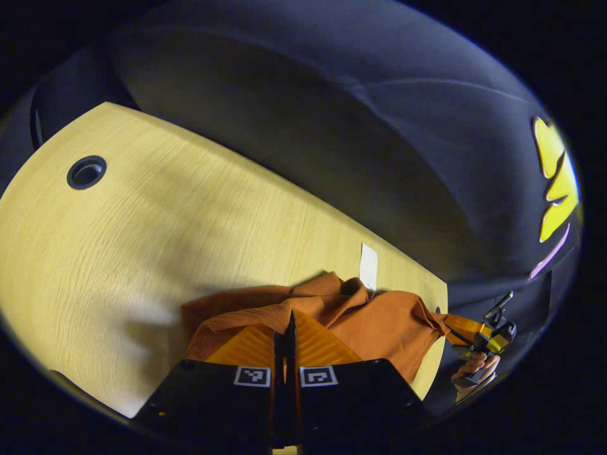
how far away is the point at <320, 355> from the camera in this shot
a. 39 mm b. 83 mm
b.
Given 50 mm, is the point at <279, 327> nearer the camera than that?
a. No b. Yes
a.
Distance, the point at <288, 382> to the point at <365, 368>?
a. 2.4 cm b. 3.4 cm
b.
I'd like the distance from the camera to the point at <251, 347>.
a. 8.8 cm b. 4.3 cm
a.
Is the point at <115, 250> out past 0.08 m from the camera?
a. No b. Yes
b.
